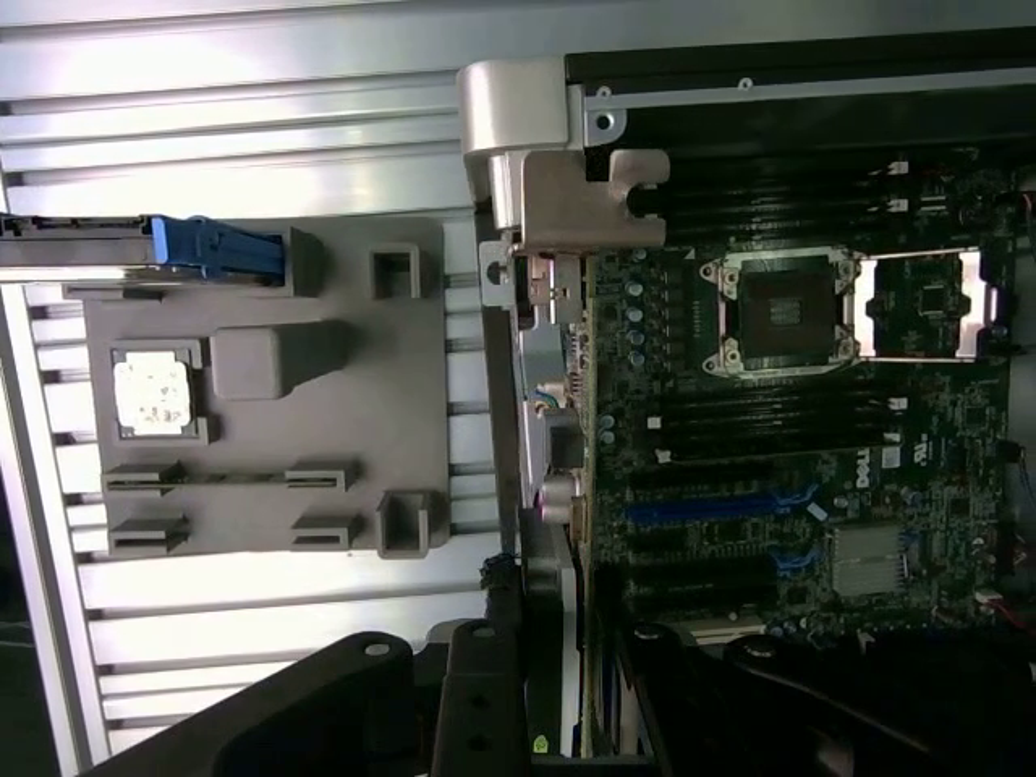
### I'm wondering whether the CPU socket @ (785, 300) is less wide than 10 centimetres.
yes

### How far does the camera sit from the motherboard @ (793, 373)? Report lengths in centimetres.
Around 38.5 centimetres.

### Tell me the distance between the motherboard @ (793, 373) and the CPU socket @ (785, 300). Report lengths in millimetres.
Close to 44 millimetres.

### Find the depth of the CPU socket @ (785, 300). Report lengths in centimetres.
Looks like 37.8 centimetres.

